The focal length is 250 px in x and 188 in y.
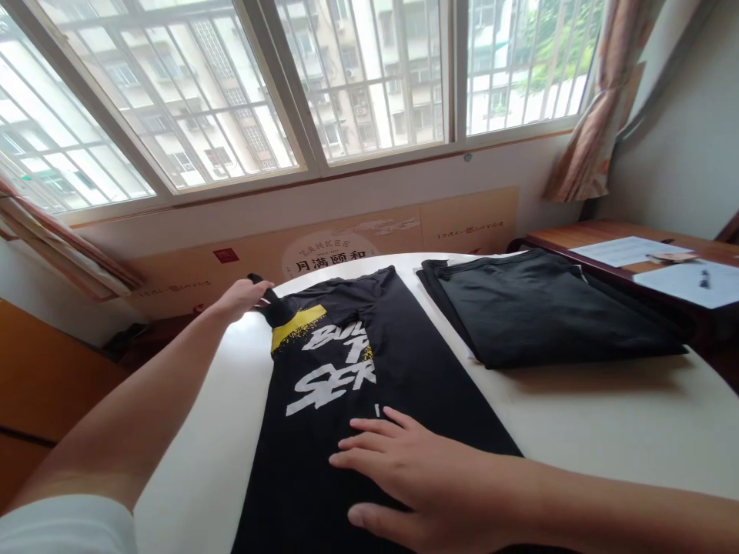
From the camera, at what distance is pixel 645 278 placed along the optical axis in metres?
0.850

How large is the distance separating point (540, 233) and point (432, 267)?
1163 mm

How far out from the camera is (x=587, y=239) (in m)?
1.234

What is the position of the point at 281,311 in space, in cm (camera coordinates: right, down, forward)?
(-18.3, 9.6, 50.4)

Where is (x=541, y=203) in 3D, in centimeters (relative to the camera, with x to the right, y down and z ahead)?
(104.3, -59.3, 153.6)

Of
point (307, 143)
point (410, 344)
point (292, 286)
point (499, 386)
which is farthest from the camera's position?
point (307, 143)

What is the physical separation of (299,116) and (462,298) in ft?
4.034

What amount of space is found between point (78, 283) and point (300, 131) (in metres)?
1.411

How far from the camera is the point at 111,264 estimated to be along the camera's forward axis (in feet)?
3.707

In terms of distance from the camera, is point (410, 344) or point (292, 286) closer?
point (410, 344)

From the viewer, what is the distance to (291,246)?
137.0 cm

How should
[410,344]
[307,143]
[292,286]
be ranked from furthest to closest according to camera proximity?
[307,143] > [292,286] > [410,344]

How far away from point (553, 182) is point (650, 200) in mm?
484

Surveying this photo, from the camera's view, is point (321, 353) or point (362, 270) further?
point (362, 270)

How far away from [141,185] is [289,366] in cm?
187.5

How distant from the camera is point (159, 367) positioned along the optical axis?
0.893ft

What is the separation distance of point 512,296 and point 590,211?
1.765 meters

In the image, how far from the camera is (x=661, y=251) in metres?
1.005

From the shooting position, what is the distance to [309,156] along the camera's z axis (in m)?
1.125

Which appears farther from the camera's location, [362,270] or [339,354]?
[362,270]

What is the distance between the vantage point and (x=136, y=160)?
102.8 centimetres

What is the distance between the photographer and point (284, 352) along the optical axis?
43.3 centimetres

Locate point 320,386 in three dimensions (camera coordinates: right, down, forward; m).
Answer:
(-0.073, 0.216, 0.362)
